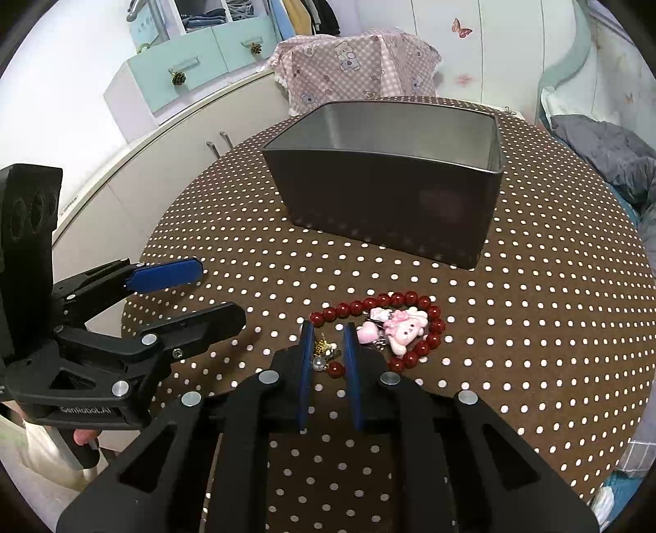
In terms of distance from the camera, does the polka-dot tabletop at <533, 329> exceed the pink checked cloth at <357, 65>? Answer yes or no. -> No.
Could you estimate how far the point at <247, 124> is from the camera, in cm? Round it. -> Approx. 80 cm.
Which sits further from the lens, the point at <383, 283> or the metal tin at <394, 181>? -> The point at <383, 283>.
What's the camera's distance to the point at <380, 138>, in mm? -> Approx. 193 mm.
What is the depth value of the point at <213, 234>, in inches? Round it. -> Approx. 8 in.
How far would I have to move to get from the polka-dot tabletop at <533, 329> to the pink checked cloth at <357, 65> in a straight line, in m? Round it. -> Approx. 1.00 m.
